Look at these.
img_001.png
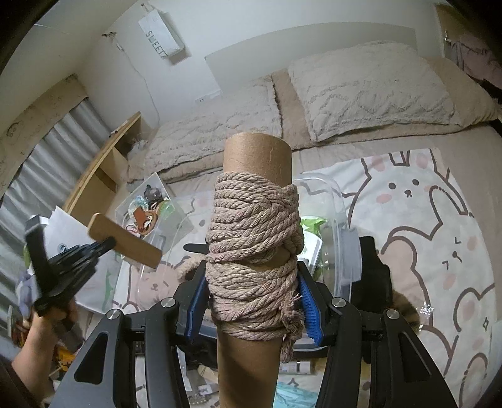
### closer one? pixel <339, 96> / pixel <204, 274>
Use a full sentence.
Of pixel <204, 274> and pixel <339, 96>, the one nearer the lens is pixel <204, 274>.

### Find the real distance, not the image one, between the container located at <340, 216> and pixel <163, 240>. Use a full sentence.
Taking depth into account, the container located at <340, 216> and pixel <163, 240> are 0.369 meters apart.

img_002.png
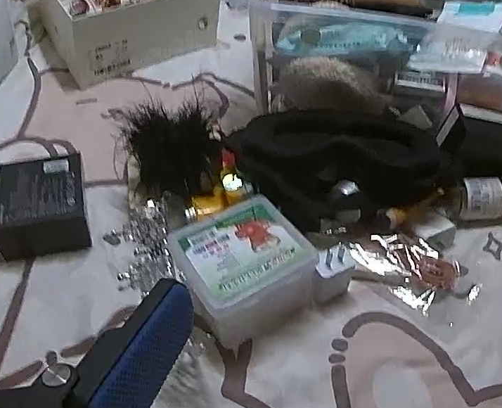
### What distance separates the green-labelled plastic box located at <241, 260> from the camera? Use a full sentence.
Looking through the camera, the green-labelled plastic box located at <241, 260> is about 0.335 meters away.

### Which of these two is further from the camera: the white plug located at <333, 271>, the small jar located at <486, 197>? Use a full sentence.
Between the small jar located at <486, 197> and the white plug located at <333, 271>, the one that lies farther from the camera is the small jar.

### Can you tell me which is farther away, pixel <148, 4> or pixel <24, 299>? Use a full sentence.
Of pixel <148, 4> and pixel <24, 299>, the one sitting further away is pixel <148, 4>.

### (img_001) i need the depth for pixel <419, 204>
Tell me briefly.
The photo places pixel <419, 204> at a depth of 0.373 meters.

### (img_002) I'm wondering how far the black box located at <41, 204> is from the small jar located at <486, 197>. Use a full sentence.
The distance separating the small jar located at <486, 197> and the black box located at <41, 204> is roughly 0.458 meters.

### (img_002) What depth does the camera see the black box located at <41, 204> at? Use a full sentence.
Along the camera's viewing axis, the black box located at <41, 204> is 0.392 meters out.

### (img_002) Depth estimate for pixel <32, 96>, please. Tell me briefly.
The distance between the lens and pixel <32, 96> is 0.576 meters.

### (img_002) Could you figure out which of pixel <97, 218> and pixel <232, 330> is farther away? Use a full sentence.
Between pixel <97, 218> and pixel <232, 330>, the object deeper in the scene is pixel <97, 218>.

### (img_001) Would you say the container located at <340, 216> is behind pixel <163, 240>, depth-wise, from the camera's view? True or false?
false

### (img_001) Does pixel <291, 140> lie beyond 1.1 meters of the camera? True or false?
false

